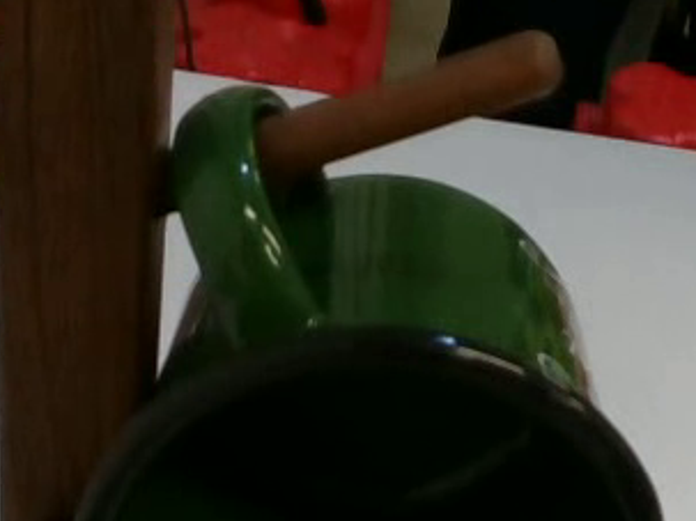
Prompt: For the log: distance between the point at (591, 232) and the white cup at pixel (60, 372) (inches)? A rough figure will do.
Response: Not found

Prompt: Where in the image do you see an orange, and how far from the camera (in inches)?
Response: Not in this picture

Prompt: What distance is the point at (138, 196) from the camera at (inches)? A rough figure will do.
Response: 8

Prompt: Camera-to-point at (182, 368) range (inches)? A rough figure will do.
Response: 8

